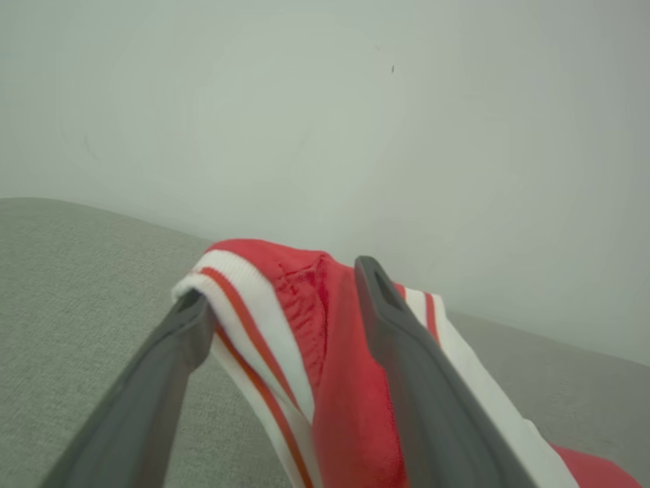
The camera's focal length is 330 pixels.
Relative to the camera, pixel (272,173) is deeper than pixel (506,371) by 14.5 cm.
Relative to the camera, pixel (381,185) is deeper than pixel (400,55) by 6.8 cm.
The straight-line distance between pixel (400,55) and pixel (22,87) is 54.0 cm.
Pixel (152,44) lies at a distance from pixel (506,371) of about 58.1 cm.
